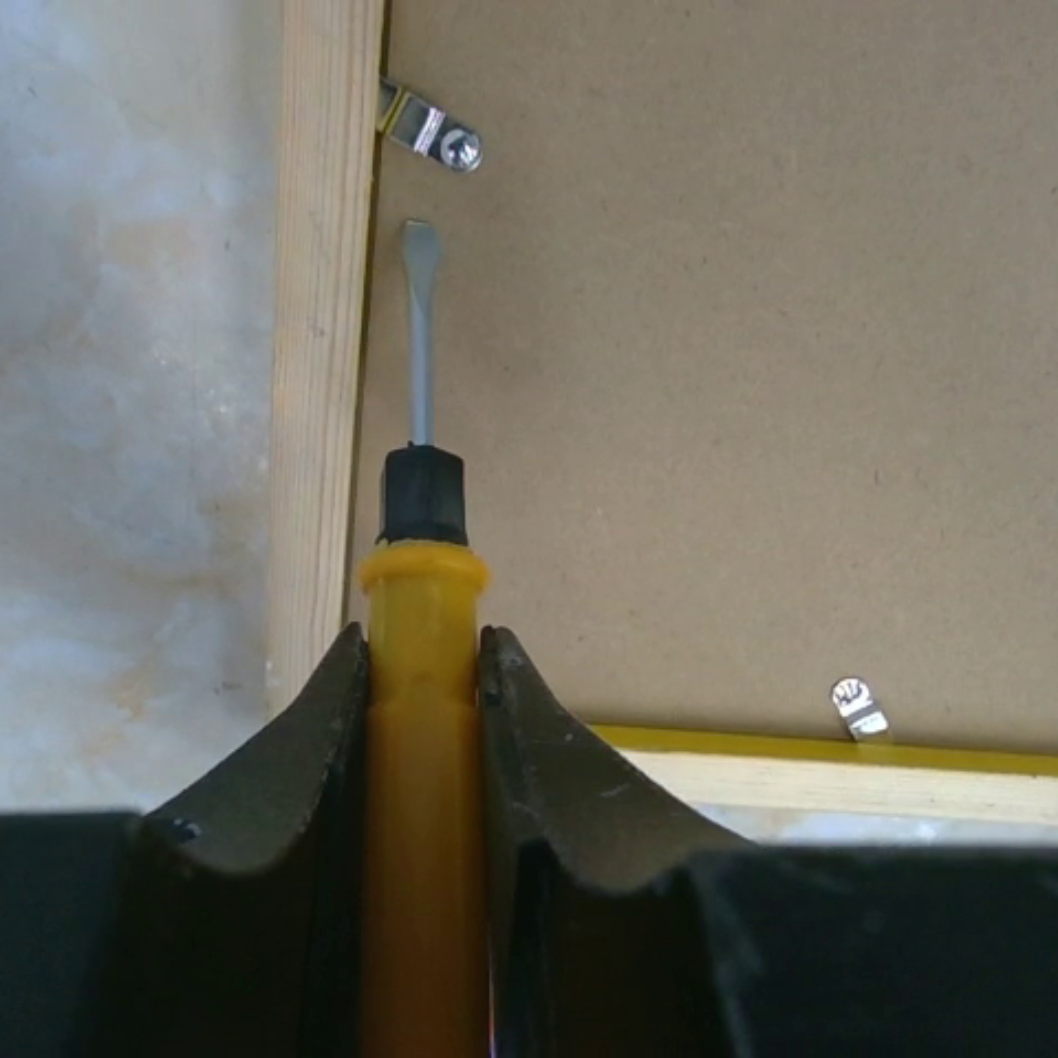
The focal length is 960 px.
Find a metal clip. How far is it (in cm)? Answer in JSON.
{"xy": [413, 120], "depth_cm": 15.9}
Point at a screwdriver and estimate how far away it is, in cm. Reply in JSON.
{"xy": [419, 574], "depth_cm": 13.3}
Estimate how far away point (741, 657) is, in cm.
21.1
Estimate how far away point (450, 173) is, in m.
0.163
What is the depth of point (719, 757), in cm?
21.6
